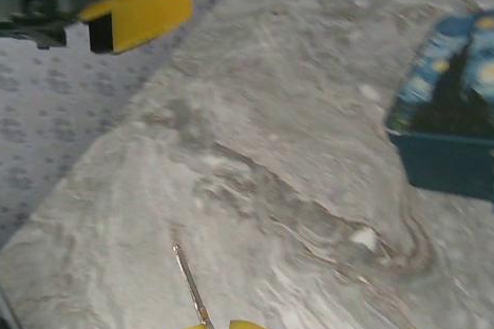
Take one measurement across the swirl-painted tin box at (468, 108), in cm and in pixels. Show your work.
Real span ≈ 14.3 cm
Edge pixels: (468, 15), (468, 195)
Span in the image = 195 - 15 = 180 px
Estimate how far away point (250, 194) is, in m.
0.447
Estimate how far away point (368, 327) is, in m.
0.302
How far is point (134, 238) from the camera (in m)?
0.509
